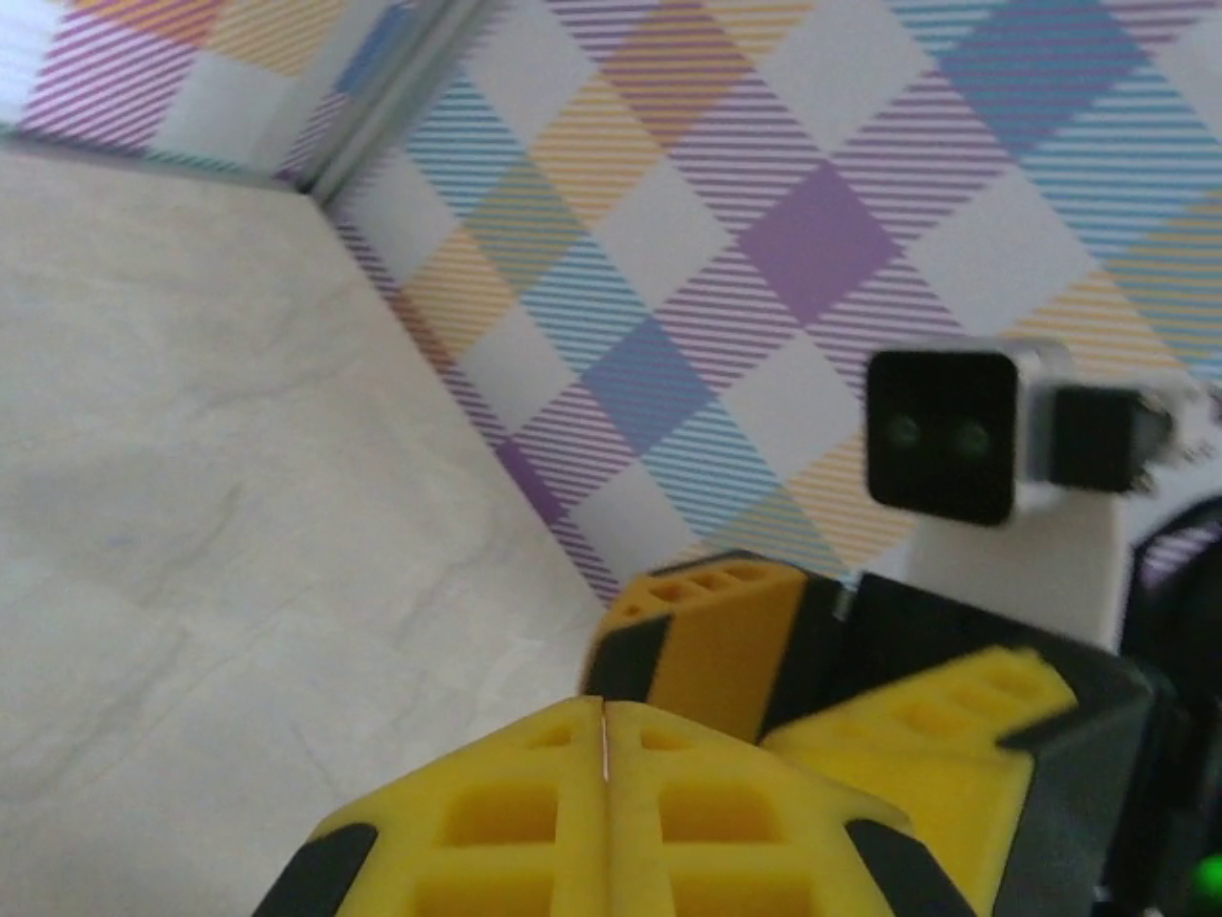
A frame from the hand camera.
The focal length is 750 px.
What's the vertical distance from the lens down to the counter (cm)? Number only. 33
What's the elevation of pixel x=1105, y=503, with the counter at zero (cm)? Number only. 34
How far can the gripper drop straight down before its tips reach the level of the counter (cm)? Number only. 27
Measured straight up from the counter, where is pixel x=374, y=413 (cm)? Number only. 0
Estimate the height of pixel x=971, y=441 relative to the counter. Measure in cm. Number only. 32
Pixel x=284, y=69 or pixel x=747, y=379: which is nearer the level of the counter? pixel x=284, y=69
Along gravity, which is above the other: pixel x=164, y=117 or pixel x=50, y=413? pixel x=164, y=117
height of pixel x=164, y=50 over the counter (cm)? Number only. 7
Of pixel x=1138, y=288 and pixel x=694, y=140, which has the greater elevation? pixel x=1138, y=288
